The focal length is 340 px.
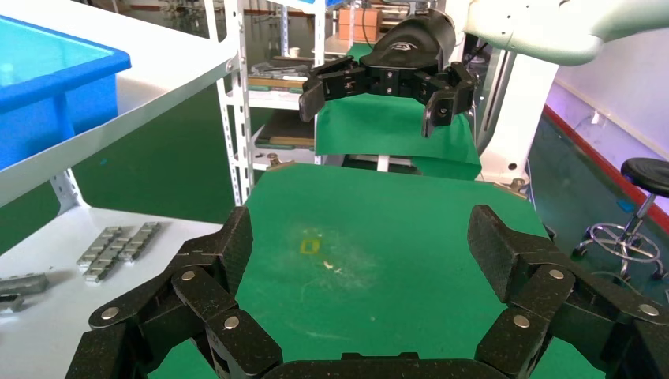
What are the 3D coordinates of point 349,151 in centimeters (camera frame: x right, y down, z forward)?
(5.5, -16.0, 129.5)

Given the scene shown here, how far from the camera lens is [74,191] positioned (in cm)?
77.2

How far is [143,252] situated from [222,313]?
687mm

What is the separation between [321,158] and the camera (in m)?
1.426

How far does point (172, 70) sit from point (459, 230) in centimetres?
56.0

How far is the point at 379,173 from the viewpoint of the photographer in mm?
779

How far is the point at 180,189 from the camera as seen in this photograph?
1.999m

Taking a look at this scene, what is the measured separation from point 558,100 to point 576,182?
128.1cm

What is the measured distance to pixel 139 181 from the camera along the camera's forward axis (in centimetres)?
203.6

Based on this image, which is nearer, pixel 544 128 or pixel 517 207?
pixel 517 207

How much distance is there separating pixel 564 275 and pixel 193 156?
2.450 meters

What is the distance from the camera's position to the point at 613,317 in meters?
0.094

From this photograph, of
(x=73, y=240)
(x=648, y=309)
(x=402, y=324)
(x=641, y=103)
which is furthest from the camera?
(x=641, y=103)

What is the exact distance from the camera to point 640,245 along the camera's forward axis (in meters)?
1.828

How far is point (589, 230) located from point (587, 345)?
7.032 ft

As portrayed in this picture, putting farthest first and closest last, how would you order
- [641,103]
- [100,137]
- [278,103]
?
[641,103]
[278,103]
[100,137]

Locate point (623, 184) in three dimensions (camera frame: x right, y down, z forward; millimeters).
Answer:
(1968, -64, 2320)

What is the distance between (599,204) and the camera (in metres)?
2.181

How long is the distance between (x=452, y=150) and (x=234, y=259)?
1.233 m

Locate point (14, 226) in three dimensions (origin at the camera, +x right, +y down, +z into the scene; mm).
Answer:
(-1592, 161, 1689)

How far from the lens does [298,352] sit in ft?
1.363

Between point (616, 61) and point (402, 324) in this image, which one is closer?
point (402, 324)

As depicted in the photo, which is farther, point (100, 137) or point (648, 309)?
point (100, 137)
